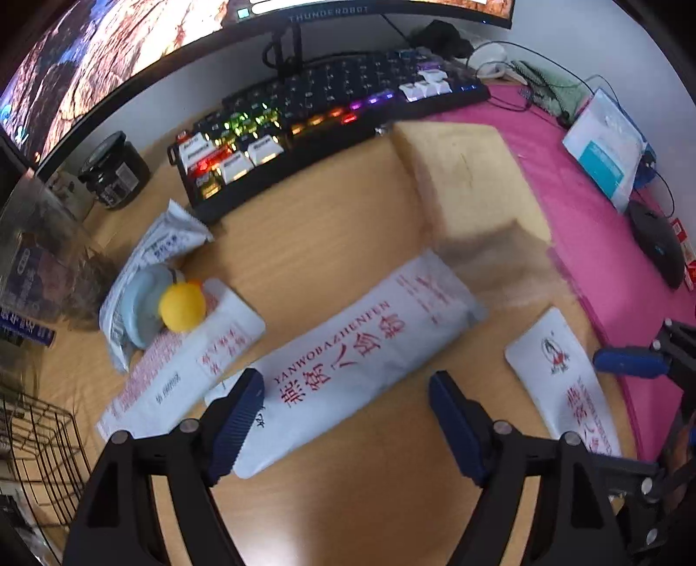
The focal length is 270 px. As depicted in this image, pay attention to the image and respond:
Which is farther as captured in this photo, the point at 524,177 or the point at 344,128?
the point at 344,128

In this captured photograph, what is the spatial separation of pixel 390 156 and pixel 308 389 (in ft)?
0.55

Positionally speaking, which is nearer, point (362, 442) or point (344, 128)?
point (362, 442)

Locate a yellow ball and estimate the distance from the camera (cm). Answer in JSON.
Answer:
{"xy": [183, 307], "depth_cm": 12.0}

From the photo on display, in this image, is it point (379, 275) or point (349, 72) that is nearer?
point (379, 275)

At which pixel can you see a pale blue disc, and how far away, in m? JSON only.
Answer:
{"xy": [146, 304], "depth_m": 0.109}

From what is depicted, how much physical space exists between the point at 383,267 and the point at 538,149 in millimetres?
213

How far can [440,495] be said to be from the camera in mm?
98

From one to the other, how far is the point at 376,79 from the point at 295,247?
0.18m

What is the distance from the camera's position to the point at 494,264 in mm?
138

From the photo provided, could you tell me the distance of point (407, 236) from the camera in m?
0.15

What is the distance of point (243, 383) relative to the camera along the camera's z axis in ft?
0.32

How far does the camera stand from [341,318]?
0.13 metres

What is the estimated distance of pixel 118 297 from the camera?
120mm

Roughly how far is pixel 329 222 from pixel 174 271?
0.10 m

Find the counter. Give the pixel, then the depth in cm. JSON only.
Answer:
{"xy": [339, 226], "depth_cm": 15.7}

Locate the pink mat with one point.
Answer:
(587, 209)

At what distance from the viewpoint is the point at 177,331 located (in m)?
0.12

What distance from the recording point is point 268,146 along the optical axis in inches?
6.32

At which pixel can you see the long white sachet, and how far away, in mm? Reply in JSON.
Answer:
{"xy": [348, 362], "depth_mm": 116}

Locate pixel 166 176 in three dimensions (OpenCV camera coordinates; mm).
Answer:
(-175, -118, 201)

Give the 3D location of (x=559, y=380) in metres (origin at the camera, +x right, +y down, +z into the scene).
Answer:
(0.118, 0.046, 0.106)
